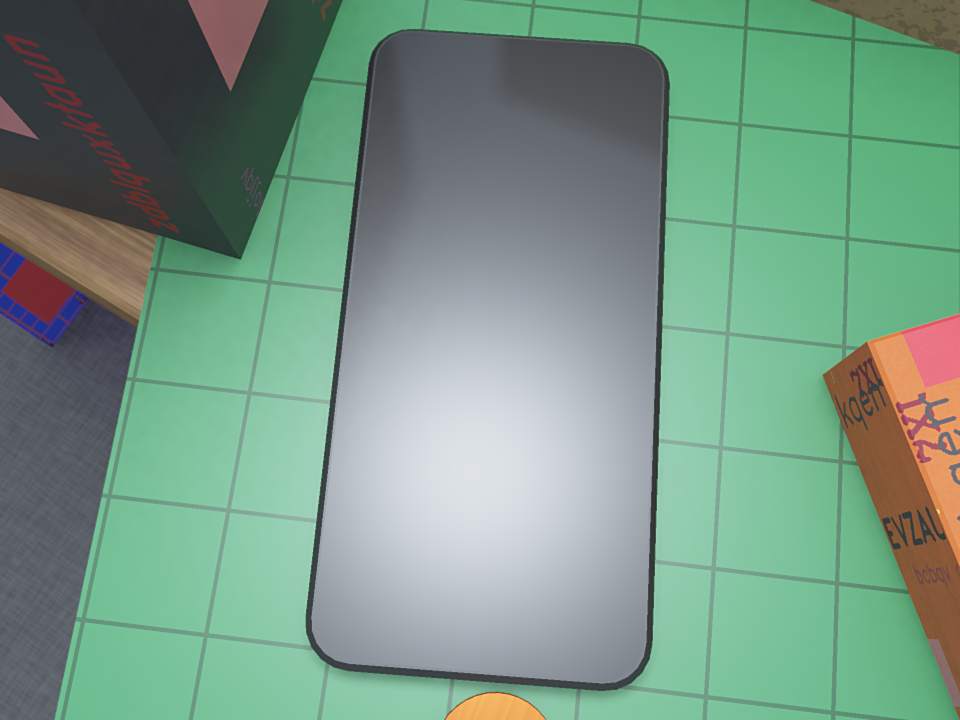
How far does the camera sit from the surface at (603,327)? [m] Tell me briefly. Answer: Around 0.221 m.
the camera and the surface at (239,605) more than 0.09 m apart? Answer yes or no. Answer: yes
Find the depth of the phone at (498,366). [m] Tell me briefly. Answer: Around 0.219 m.
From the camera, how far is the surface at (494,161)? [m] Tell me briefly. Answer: About 0.231 m.
